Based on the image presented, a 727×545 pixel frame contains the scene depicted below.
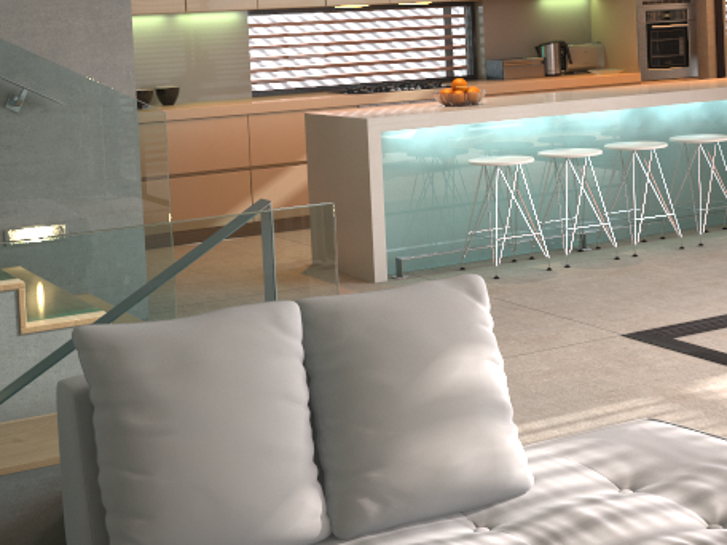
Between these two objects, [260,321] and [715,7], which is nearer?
[260,321]

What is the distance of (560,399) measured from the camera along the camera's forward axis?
536 cm

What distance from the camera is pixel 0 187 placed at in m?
5.44

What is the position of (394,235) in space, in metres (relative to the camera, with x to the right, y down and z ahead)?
(0.18, -0.21, 7.98)

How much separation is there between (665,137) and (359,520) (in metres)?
6.24

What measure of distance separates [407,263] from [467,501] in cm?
495

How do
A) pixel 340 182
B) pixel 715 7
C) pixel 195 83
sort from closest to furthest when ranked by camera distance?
1. pixel 340 182
2. pixel 195 83
3. pixel 715 7

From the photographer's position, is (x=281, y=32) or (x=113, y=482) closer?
(x=113, y=482)

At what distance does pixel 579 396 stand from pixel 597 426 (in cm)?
39

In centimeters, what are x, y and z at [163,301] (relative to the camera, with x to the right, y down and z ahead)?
(-49, 7, 354)

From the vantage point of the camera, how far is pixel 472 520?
123 inches

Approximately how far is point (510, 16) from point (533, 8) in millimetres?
228

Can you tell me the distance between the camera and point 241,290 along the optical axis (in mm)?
3637

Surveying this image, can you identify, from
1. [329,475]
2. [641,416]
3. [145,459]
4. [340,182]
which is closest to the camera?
[145,459]

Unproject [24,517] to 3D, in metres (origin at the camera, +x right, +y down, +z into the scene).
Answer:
(-0.79, 0.56, 3.46)

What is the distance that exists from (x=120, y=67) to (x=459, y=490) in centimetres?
435

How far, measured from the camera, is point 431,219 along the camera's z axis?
8.08 m

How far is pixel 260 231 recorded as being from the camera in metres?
3.64

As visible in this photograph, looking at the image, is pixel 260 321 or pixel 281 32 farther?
pixel 281 32

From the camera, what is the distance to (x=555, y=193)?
846 cm

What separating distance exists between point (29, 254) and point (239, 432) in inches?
32.1

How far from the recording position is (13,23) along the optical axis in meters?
6.67

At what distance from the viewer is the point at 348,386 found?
3036mm
